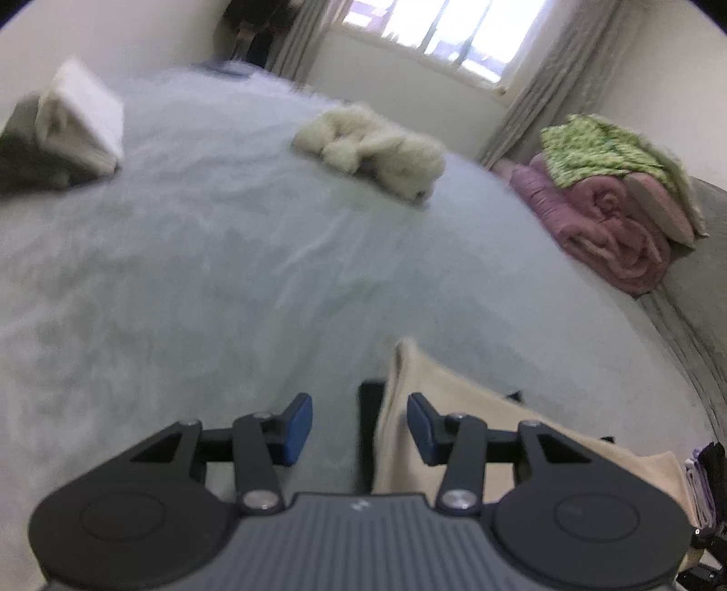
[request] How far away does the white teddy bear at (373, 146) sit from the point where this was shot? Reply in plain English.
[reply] The range from the camera to the white teddy bear at (373, 146) is 52.4 cm.
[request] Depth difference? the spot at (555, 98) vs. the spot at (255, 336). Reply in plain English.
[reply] The depth gap between the spot at (255, 336) and the farther spot at (555, 98) is 155.9 cm.
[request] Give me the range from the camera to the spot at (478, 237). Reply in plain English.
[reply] Measured from the camera, the spot at (478, 237) is 59.5 cm away.
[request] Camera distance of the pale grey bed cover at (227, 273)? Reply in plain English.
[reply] The pale grey bed cover at (227, 273) is at a depth of 26.7 cm.
